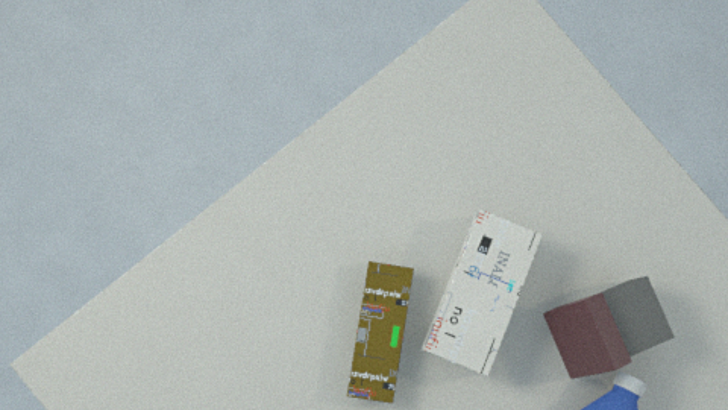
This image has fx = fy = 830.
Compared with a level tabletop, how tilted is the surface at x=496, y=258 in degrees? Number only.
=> 0
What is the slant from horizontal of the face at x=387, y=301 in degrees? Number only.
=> 0
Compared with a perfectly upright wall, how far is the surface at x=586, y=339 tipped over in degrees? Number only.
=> 23
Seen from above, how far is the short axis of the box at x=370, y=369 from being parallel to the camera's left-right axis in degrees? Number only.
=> 9
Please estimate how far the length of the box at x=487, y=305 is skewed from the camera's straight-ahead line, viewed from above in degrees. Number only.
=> 22
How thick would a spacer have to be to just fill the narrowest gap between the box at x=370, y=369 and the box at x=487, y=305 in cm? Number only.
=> 2.0
